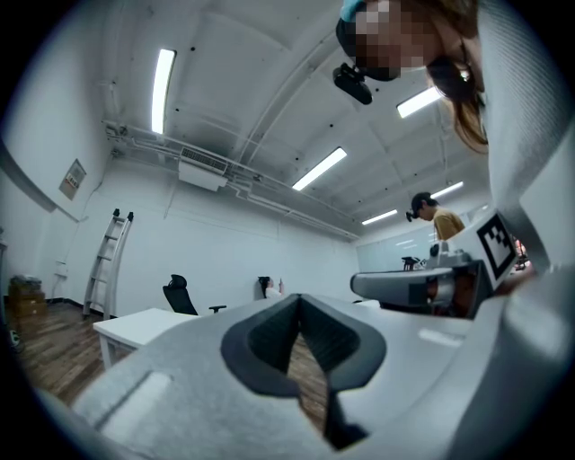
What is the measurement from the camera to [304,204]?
12.563 ft

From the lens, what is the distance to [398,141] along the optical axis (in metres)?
2.233

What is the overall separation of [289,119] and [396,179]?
11.028ft

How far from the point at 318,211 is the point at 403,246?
3.123m

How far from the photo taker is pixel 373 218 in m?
3.883

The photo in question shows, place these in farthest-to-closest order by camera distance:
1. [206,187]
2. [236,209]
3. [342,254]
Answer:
1. [342,254]
2. [236,209]
3. [206,187]

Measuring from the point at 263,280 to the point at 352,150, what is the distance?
3.293 m

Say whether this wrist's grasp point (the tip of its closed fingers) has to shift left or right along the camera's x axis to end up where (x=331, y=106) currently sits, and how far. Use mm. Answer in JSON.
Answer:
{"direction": "right", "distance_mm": 599}

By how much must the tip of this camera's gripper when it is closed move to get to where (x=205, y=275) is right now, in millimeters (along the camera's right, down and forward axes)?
(-1594, 802, 1979)

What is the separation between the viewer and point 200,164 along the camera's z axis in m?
1.937

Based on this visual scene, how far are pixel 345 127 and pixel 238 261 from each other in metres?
3.321

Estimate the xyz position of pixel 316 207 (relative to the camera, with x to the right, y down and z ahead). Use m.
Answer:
(0.694, -0.607, 4.135)

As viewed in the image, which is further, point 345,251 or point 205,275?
point 345,251

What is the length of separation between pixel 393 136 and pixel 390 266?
12.808ft

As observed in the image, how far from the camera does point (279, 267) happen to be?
307.4 cm

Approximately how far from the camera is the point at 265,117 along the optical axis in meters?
1.839

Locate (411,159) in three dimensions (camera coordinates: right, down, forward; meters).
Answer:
(2.970, -1.738, 2.596)

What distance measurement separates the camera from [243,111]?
1.673 meters

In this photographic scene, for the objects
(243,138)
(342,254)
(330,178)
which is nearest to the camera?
(243,138)

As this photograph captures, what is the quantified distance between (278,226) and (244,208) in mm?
968

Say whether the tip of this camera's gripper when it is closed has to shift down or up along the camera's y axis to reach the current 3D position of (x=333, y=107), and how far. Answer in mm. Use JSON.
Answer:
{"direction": "up", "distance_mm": 2059}

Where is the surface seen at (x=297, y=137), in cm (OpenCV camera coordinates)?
(6.6, -173.3, 230.8)

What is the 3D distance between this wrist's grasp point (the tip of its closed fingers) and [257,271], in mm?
2860

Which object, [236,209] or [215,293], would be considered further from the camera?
[236,209]

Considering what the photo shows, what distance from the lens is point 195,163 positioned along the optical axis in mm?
1876

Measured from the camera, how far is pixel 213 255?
7.527 feet
